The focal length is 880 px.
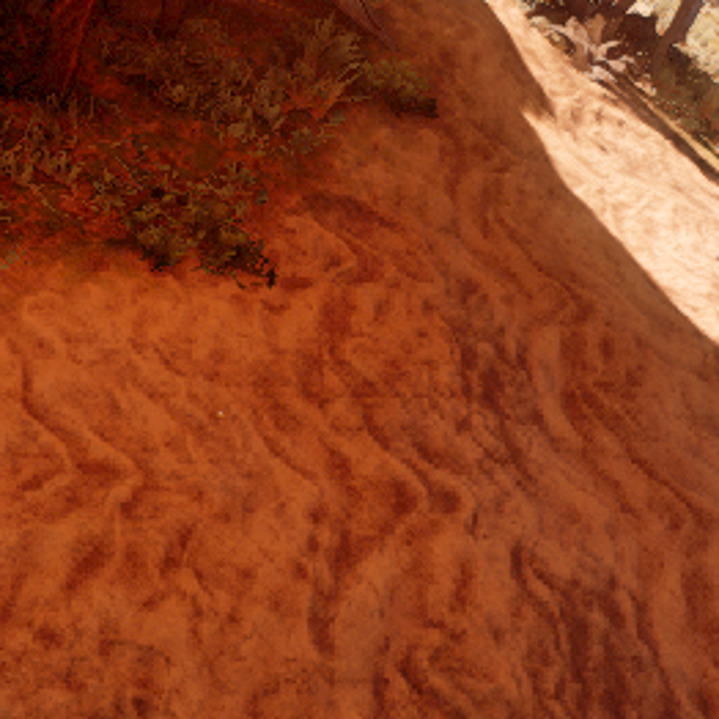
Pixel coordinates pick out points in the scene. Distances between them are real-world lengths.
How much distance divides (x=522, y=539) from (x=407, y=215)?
2055mm

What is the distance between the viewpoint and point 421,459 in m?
3.79

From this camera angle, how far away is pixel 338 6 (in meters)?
5.72

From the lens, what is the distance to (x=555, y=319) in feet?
16.2

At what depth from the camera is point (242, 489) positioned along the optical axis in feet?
10.9

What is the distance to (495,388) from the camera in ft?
14.2

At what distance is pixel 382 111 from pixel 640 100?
3.62 m

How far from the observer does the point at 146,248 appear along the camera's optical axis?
390cm

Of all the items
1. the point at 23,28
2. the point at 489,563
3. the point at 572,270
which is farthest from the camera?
the point at 572,270

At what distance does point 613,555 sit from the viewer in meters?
3.88

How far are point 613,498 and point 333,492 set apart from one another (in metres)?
1.42

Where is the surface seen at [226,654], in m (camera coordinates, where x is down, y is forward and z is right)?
(0.89, 2.90, -0.42)

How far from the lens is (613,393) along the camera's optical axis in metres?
4.69

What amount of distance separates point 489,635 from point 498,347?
64.2 inches

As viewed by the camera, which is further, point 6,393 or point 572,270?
point 572,270

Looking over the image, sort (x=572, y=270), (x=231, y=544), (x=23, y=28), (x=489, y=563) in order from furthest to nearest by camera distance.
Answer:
(x=572, y=270) > (x=23, y=28) > (x=489, y=563) > (x=231, y=544)

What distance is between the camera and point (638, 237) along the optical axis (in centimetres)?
608

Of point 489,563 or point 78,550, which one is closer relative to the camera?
point 78,550

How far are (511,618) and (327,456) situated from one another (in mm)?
903

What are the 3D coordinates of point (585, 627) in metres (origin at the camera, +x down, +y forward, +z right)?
(0.99, 3.56, 0.86)

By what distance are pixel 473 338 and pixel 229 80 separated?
2.21m

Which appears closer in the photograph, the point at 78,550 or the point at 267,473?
the point at 78,550

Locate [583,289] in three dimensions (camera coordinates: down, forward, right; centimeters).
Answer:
(-45, 530, 134)
